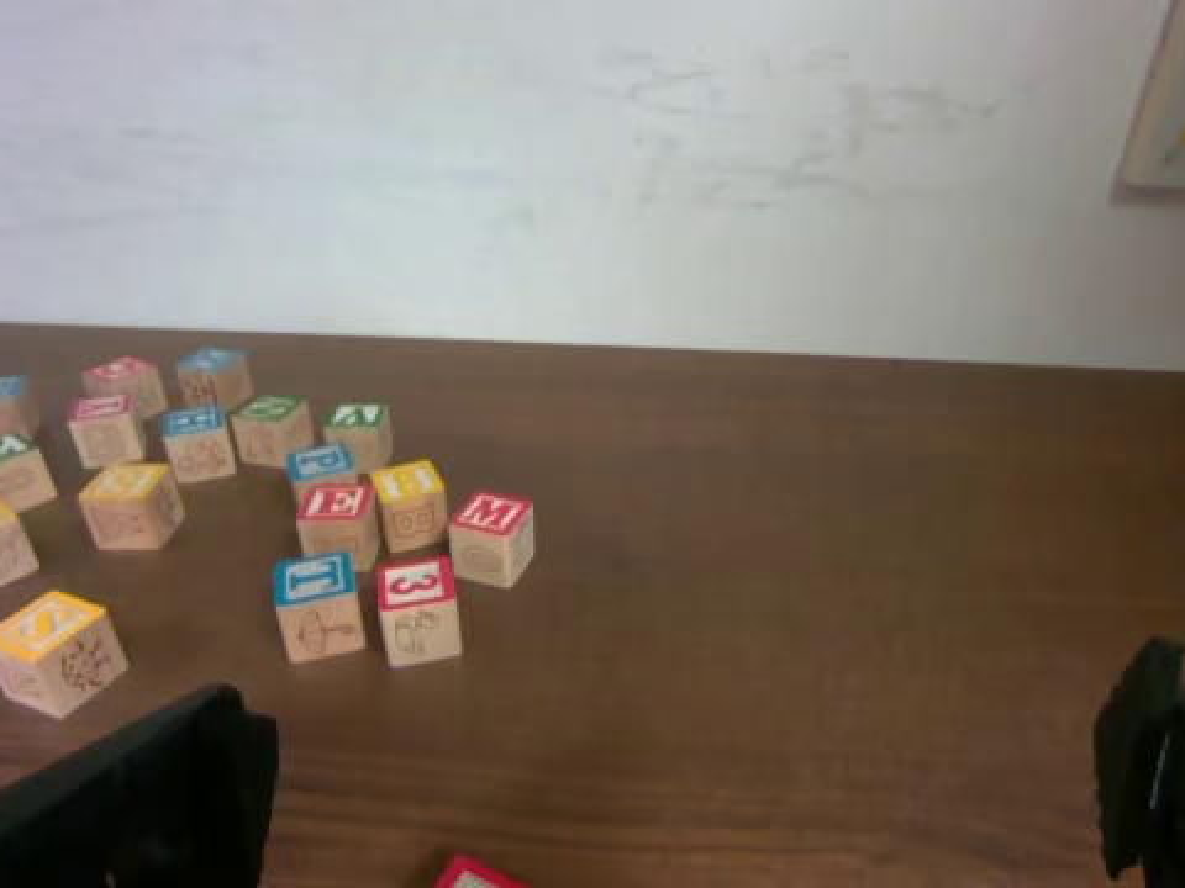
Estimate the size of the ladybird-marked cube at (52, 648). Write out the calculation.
Physical span ≈ 4.2 cm
Opposite edges: (27, 608), (85, 700)
Span in pixels = √((85 − 27)² + (700 − 608)²) = 109 px
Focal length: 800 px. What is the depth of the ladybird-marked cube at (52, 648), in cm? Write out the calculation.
Distance = focal length × physical span / span in pixels = 800 × 4.2 / 109 = 30.8 cm
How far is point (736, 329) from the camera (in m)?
0.630
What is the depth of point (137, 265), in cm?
61.1
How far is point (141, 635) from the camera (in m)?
0.339
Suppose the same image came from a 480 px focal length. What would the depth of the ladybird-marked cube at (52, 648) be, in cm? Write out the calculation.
Distance = focal length × physical span / span in pixels = 480 × 4.2 / 109 = 18.5 cm
